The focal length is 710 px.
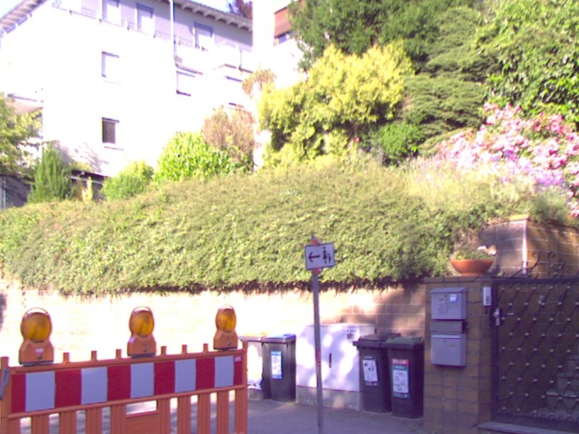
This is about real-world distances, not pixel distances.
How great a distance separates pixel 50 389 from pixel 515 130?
8.23 m

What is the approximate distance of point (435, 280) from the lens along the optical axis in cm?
842

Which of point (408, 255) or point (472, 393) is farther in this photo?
point (408, 255)

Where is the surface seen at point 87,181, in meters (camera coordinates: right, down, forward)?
(-7.24, -1.20, 26.07)

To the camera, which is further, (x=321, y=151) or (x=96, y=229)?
(x=321, y=151)

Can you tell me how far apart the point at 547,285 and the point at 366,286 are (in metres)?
2.38

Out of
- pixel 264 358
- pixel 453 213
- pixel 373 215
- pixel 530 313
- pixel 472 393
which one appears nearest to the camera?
pixel 472 393

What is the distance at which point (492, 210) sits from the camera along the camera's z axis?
798cm

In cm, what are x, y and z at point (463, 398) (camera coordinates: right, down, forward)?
(175, 176, 688)

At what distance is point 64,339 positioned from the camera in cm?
1437

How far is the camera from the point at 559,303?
8.03 metres

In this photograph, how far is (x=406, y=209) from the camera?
8639 millimetres

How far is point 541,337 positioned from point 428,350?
4.89ft

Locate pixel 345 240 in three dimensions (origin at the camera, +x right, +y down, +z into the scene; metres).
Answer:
(0.72, 0.30, 8.96)

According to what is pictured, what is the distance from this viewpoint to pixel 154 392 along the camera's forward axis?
429 inches

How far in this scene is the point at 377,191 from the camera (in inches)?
350

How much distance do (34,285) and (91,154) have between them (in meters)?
16.7

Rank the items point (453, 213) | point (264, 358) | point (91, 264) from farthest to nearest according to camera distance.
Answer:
point (91, 264)
point (264, 358)
point (453, 213)

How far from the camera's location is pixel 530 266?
758 centimetres

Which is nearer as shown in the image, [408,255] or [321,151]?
[408,255]

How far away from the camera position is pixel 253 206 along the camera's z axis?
10.8 metres

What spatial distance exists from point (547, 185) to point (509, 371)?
2468 mm

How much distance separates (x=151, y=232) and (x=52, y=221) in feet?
13.8
